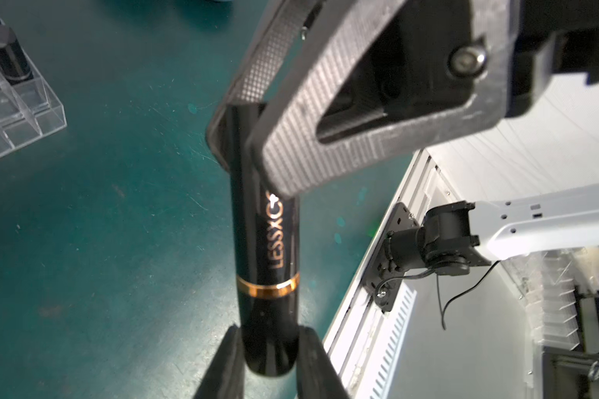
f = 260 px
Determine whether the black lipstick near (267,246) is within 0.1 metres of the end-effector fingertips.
Yes
